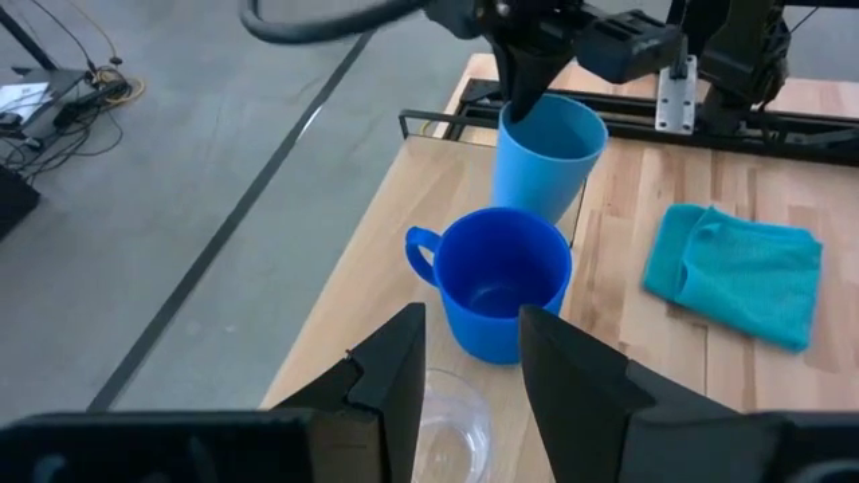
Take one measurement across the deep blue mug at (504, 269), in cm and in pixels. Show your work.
Real span ≈ 8.9 cm
Opposite edges: (443, 307), (561, 235)
Apparent span = √((561 − 443)² + (307 − 235)²) = 138 px
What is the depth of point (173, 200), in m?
1.98
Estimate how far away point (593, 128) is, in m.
0.32
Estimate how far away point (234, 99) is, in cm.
239.6
